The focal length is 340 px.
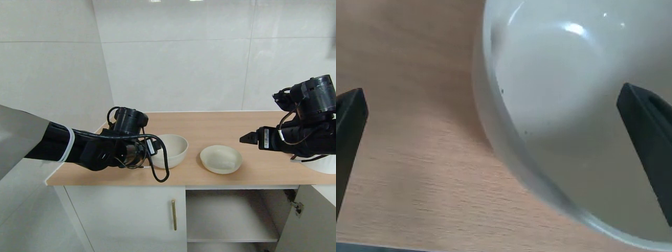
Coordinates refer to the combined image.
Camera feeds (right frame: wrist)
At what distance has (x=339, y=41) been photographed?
0.457ft

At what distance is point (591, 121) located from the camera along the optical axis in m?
0.191

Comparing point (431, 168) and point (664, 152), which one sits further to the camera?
point (431, 168)

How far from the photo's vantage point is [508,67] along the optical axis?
174 mm

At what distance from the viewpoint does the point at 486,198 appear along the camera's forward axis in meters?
0.158

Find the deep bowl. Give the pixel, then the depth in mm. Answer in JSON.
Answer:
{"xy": [580, 93], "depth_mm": 191}

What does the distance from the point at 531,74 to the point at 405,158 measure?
79 mm

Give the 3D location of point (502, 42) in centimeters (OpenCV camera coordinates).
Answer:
(-0.1, -4.3, 17.4)

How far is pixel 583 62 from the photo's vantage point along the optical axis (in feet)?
0.644

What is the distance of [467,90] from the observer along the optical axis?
6.36 inches

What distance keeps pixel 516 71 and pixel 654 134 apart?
0.084m

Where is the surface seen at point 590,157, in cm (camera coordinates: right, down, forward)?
(4.5, 1.6, 18.3)

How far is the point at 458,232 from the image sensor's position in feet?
0.494

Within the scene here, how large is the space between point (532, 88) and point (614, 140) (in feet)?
0.177

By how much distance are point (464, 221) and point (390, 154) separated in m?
0.045

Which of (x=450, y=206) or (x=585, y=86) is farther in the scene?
(x=585, y=86)

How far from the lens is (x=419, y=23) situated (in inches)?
6.21

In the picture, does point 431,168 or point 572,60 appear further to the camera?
point 572,60
